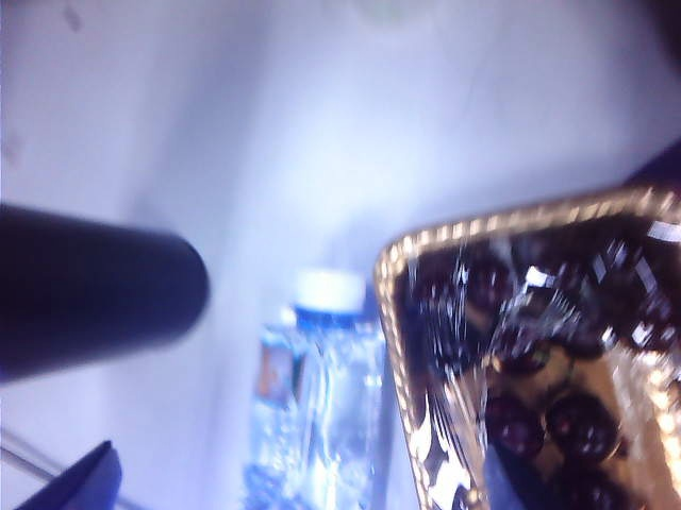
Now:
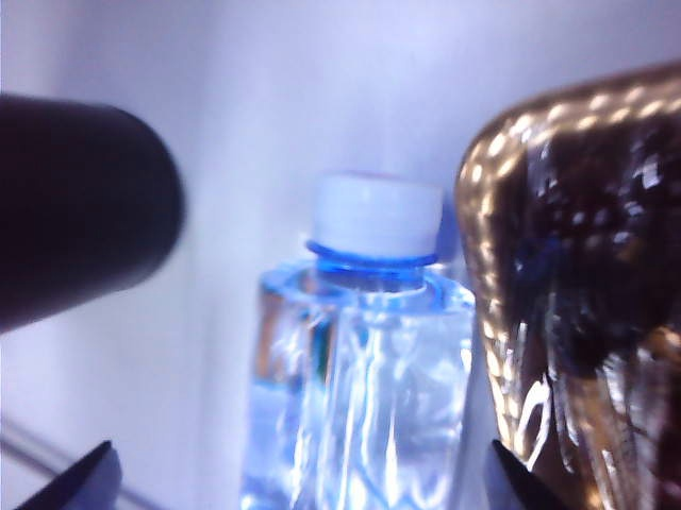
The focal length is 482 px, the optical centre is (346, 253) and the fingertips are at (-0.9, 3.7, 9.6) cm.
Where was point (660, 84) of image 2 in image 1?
[472, 226]
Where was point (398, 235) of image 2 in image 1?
[341, 300]
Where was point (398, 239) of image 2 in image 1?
[341, 302]
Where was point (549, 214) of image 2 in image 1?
[422, 292]
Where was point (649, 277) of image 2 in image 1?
[477, 325]
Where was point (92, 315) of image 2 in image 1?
[134, 368]
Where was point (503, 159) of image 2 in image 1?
[397, 263]
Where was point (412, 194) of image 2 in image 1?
[349, 279]
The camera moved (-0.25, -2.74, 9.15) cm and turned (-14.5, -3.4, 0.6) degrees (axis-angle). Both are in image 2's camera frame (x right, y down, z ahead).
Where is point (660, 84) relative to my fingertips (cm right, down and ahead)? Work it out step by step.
Match in image 1: (472, 226)
Lens distortion: small
Without the rotation = (472, 226) rotated by (14.5, 3.4, -0.6) degrees = (509, 96)
Disparity in x = 509 − 660 = -151 px
Pixels from centre = 509 − 346 = 163 px
Depth = (focal length × move right − pixels from centre × move ahead) ÷ disparity = (482 × (-0.25) − 163 × 9.15) ÷ (-151) = (-120.5 − 1491.45) ÷ (-151) = -1611.95 ÷ (-151) = 10.7 cm
Right of the camera = (x − centre x) × depth ÷ focal length = (660 − 346) × 10.7 ÷ 482 = 7.0 cm
Down from the camera = (y − centre y) × depth ÷ focal length = (84 − 253) × 10.7 ÷ 482 = -3.8 cm
From the fingertips = (right, down, depth) − fingertips = (7.0, -3.8, 10.7) − (-0.9, 3.7, 9.6) = (7.9, -7.5, 1.1) cm
If I closed now, would that point be between the fingertips? no
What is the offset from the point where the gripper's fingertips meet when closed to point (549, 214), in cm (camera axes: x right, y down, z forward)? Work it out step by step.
Match in image 1: (422, 292)
Lens distortion: small
Without the rotation = (422, 292) rotated by (14.5, 3.4, -0.6) degrees = (453, 168)
Disparity in x = 453 − 549 = -96 px
Pixels from centre = 453 − 346 = 107 px
Depth = (focal length × move right − pixels from centre × move ahead) ÷ disparity = (482 × (-0.25) − 107 × 9.15) ÷ (-96) = (-120.5 − 979.05) ÷ (-96) = -1099.55 ÷ (-96) = 11.5 cm
Right of the camera = (x − centre x) × depth ÷ focal length = (549 − 346) × 11.5 ÷ 482 = 4.8 cm
Down from the camera = (y − centre y) × depth ÷ focal length = (214 − 253) × 11.5 ÷ 482 = -0.9 cm
From the fingertips = (right, down, depth) − fingertips = (4.8, -0.9, 11.5) − (-0.9, 3.7, 9.6) = (5.7, -4.6, 1.9) cm
If I closed now, would that point be between the fingertips? no
